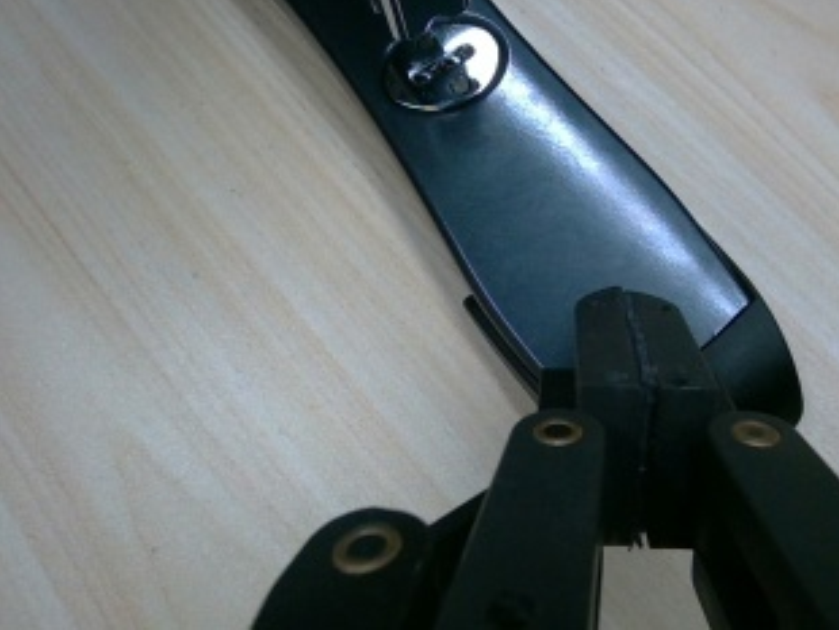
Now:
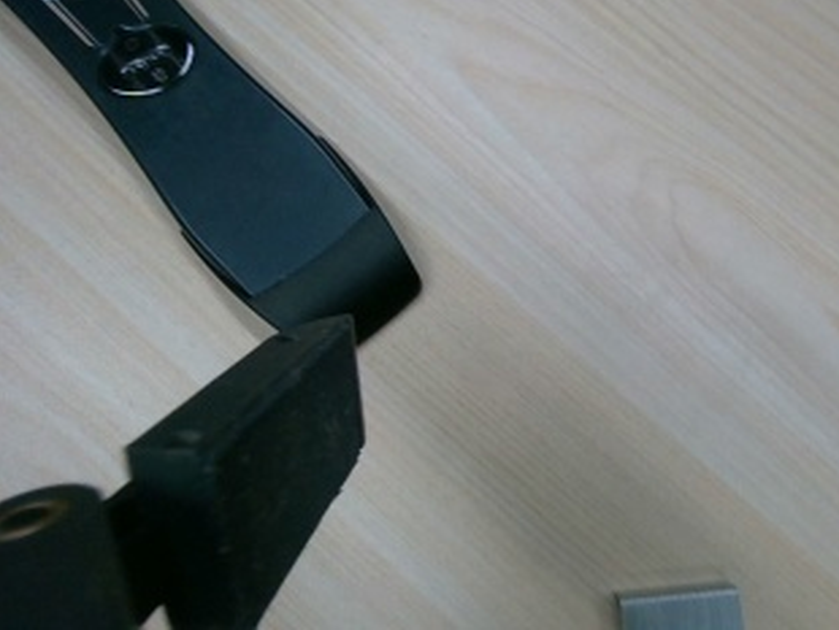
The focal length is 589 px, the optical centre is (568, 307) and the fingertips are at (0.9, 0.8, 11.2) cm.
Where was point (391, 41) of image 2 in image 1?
[731, 57]
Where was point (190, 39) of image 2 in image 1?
[500, 40]
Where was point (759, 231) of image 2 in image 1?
out of view
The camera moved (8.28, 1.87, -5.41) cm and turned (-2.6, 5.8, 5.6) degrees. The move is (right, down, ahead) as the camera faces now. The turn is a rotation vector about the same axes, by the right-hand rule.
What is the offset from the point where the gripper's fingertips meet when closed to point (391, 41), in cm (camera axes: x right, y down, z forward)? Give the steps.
Match in image 1: (731, 57)
Lens distortion: small
With the camera's turn undone = (731, 57) rotated by (2.6, -5.8, -5.6) degrees = (645, 18)
Shift in x = 645 - 391 = 254 px
Pixels from centre = 645 - 568 = 77 px
Depth = (focal length × move right - pixels from centre × move ahead) / shift = (589 × 8.28 - 77 × (-5.41)) / 254 = (4876.92 - (-416.57)) / 254 = 5293.49 / 254 = 20.8 cm
Right of the camera = (x - centre x) × depth / focal length = (391 - 568) × 20.8 / 589 = -6.3 cm
Down from the camera = (y - centre y) × depth / focal length = (41 - 307) × 20.8 / 589 = -9.4 cm
From the fingertips = (right, down, depth) - fingertips = (-6.3, -9.4, 20.8) - (0.9, 0.8, 11.2) = (-7.2, -10.2, 9.6) cm
Would the fingertips close on that exact spot? no
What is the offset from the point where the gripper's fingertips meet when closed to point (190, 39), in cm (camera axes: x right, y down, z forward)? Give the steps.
Match in image 1: (500, 40)
Lens distortion: small
With the camera's turn undone = (500, 40) rotated by (2.6, -5.8, -5.6) degrees = (408, 13)
Shift in x = 408 - 190 = 218 px
Pixels from centre = 408 - 568 = -160 px
Depth = (focal length × move right - pixels from centre × move ahead) / shift = (589 × 8.28 - (-160) × (-5.41)) / 218 = (4876.92 - 865.6) / 218 = 4011.32 / 218 = 18.4 cm
Right of the camera ≈ -11.9 cm
Down from the camera ≈ -8.5 cm
From the fingertips = (right, down, depth) - fingertips = (-11.9, -8.5, 18.4) - (0.9, 0.8, 11.2) = (-12.8, -9.3, 7.2) cm
Would the fingertips close on that exact spot? no
